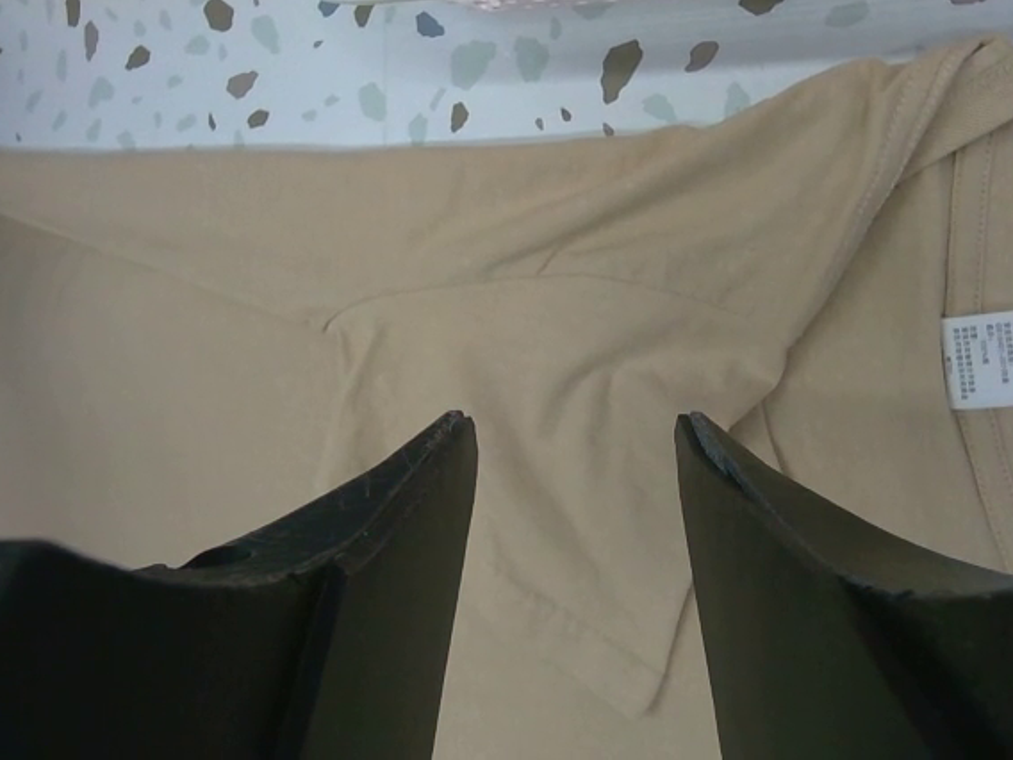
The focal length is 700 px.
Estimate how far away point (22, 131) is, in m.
0.41
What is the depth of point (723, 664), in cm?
10.4
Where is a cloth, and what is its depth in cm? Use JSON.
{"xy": [575, 295], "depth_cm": 28.6}
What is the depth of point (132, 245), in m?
0.38
